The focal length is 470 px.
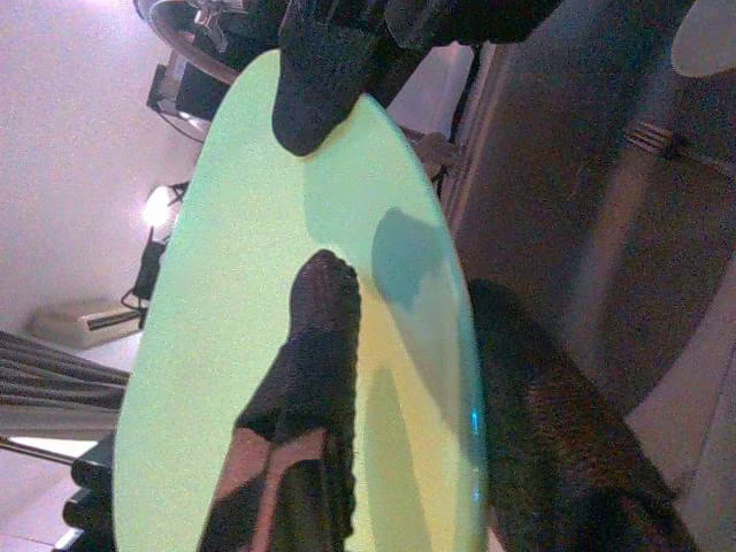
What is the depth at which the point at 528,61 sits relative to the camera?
18.65 inches

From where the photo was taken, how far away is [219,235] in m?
0.201

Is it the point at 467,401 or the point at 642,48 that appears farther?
the point at 642,48

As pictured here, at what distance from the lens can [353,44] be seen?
0.390 feet

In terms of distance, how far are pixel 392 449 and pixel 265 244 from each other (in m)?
0.099

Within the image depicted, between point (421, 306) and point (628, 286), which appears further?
point (628, 286)

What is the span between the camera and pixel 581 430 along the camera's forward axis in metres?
0.061

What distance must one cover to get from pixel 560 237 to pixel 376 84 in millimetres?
413

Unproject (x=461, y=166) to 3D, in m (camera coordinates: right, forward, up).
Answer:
(0.102, 0.513, 0.127)

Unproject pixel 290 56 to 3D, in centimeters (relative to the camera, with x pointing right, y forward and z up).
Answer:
(-2.3, 13.5, 6.6)

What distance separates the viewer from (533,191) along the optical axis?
1.589ft

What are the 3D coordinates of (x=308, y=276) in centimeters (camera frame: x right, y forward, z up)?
(-1.3, 9.7, 0.1)

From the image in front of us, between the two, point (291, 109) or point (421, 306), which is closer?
point (421, 306)

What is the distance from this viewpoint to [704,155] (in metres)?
0.407

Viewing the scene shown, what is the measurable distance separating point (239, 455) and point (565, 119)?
1.680ft

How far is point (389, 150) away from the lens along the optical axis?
11.2 centimetres

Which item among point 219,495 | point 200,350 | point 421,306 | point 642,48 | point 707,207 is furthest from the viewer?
point 642,48

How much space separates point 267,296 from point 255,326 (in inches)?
0.50

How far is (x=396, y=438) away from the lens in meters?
0.098

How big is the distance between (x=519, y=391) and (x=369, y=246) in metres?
0.061

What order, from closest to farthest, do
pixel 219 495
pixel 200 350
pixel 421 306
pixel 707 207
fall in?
pixel 219 495 → pixel 421 306 → pixel 200 350 → pixel 707 207

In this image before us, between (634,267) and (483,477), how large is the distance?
0.433m

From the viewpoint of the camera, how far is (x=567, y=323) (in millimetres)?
465
